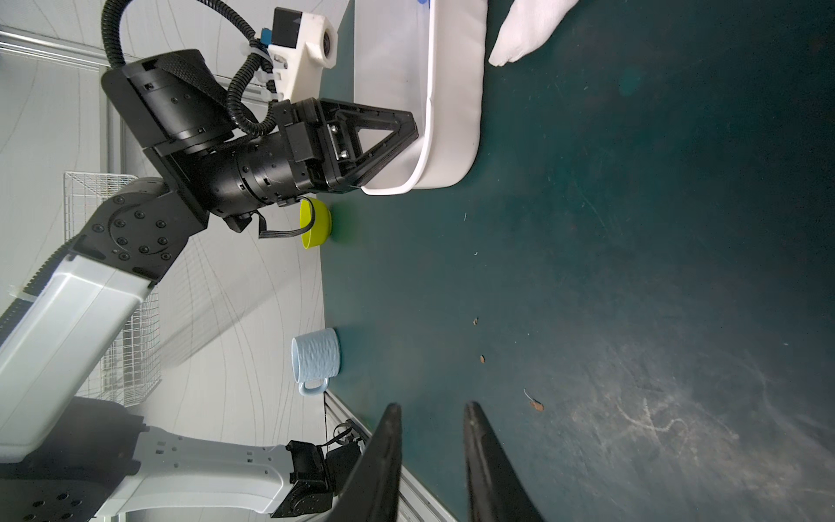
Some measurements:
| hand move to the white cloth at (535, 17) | 7 centimetres right / 13 centimetres up / 19 centimetres forward |
